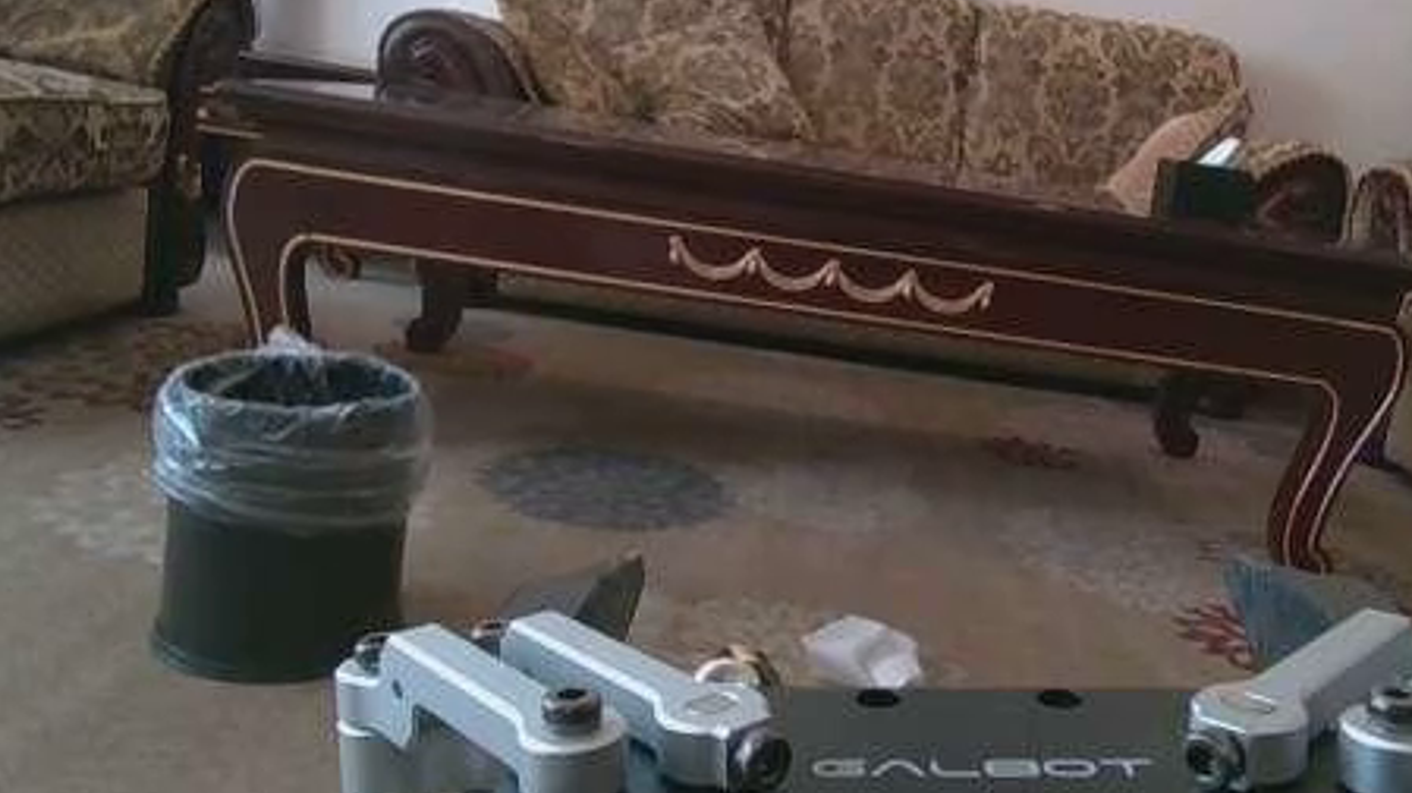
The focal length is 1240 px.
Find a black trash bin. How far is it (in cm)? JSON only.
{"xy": [287, 448], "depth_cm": 109.6}
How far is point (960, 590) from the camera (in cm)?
162.0
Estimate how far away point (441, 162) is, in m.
1.68
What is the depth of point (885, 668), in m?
1.30
